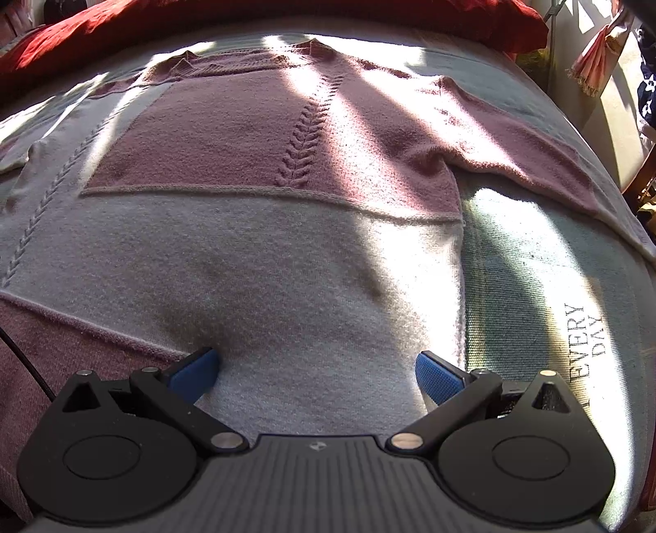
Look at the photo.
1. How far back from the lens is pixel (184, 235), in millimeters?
I'd estimate 165 millimeters.
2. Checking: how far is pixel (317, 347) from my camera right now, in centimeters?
Roughly 14 centimeters.
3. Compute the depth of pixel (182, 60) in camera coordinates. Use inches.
Close to 11 inches.
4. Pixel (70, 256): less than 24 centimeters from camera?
yes
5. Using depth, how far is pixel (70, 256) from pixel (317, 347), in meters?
About 0.18 meters, straight-line.
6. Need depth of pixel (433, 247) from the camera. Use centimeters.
Maybe 17 centimeters.
